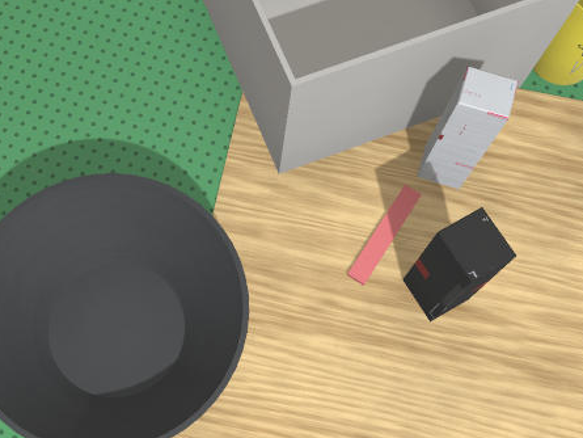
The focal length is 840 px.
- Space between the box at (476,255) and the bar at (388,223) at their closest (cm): 2 cm
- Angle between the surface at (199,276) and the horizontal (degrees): 57 deg
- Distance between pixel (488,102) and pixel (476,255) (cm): 9 cm
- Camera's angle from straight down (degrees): 20 deg
